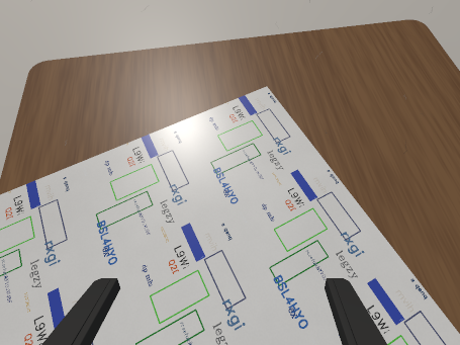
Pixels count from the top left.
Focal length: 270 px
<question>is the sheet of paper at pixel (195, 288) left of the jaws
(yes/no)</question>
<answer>yes</answer>
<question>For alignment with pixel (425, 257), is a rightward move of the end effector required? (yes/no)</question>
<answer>yes</answer>
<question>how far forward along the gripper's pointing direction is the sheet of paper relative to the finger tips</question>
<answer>20 mm</answer>
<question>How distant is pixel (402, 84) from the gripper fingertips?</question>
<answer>181 mm</answer>
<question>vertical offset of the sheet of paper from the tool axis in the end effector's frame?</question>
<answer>down 26 mm</answer>
